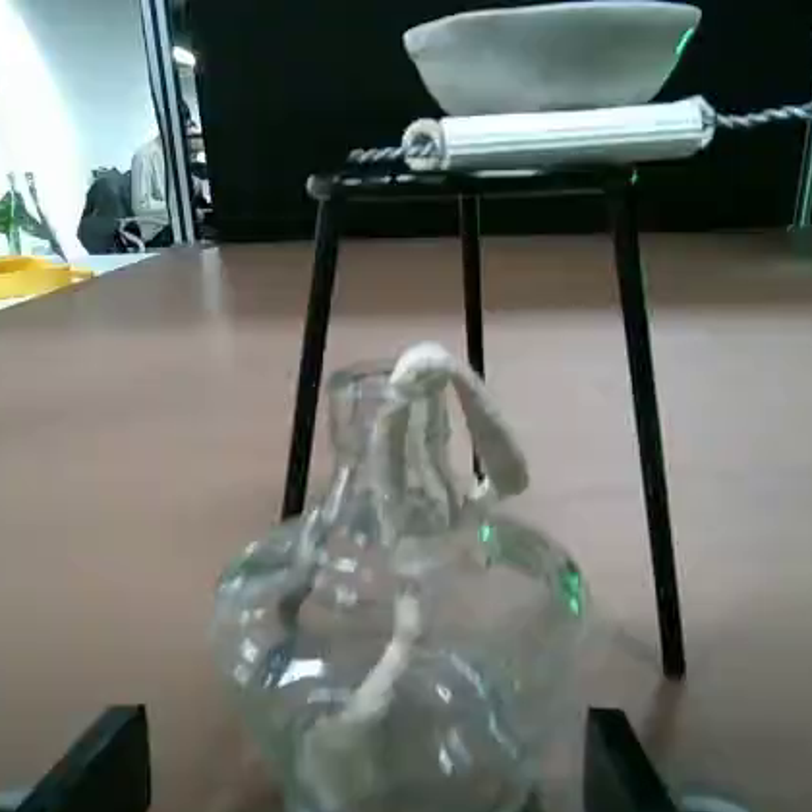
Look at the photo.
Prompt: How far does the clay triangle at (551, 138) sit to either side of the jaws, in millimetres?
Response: right by 37

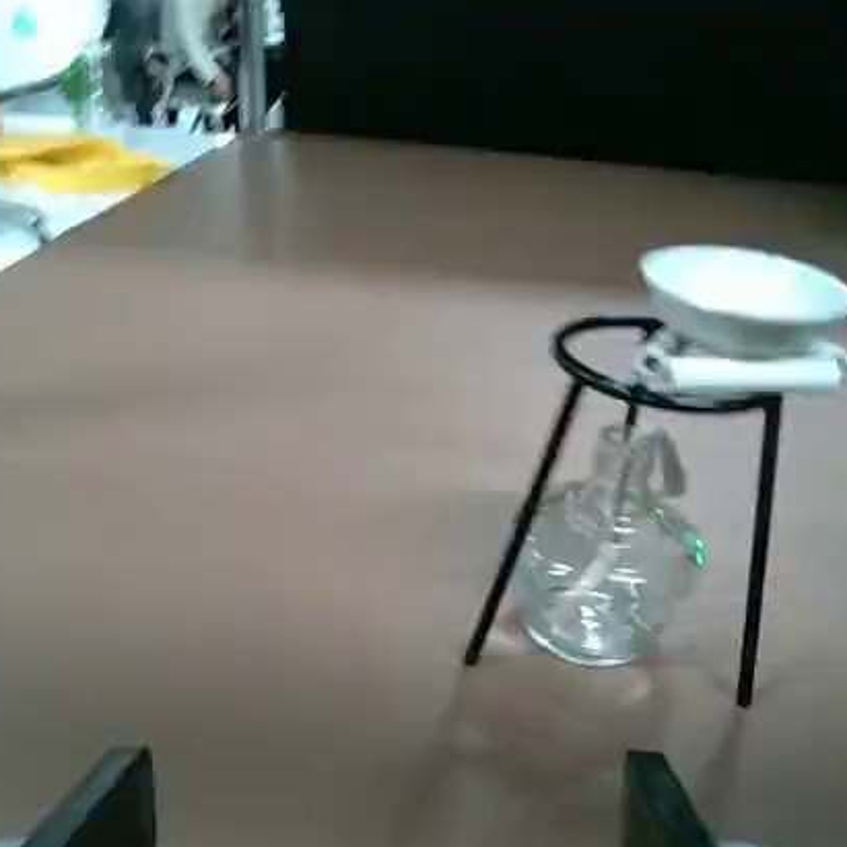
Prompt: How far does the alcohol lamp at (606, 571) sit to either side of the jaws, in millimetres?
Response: right by 73

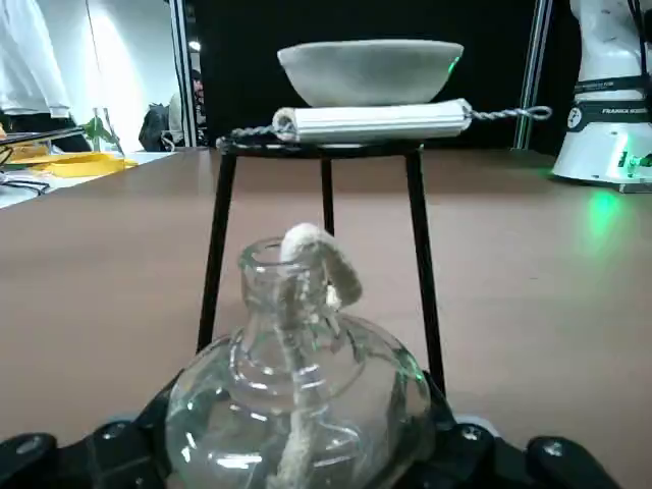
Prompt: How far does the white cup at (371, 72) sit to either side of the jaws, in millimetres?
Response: right by 22

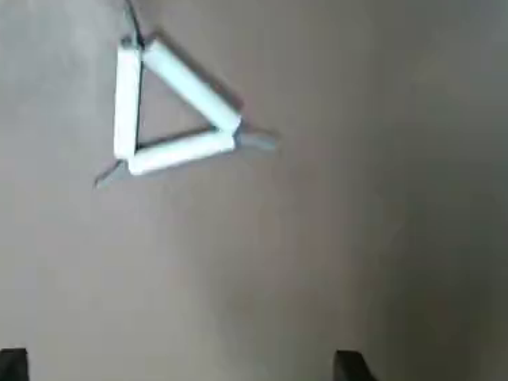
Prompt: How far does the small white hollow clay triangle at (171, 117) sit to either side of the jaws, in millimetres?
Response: left by 14

